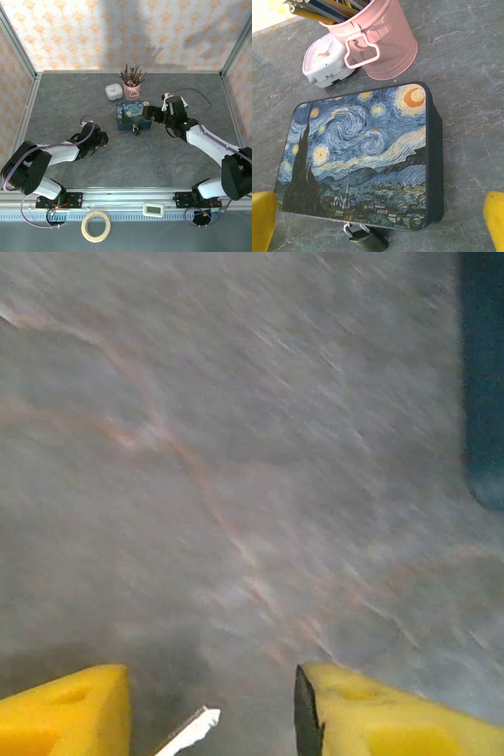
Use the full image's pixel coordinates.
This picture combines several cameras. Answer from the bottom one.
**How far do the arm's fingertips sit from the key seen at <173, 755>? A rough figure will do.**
My estimate: 2 cm.

